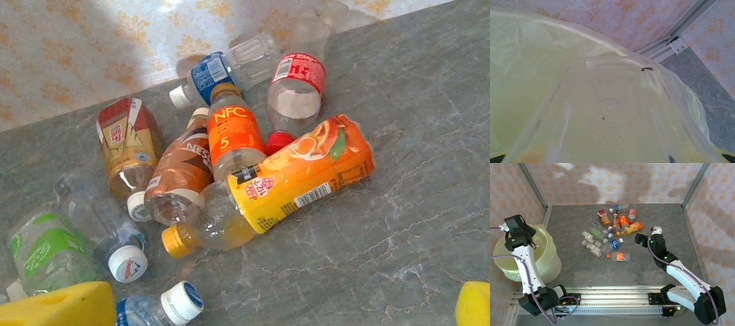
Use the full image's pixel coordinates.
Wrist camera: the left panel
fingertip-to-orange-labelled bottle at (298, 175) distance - 20.4 centimeters
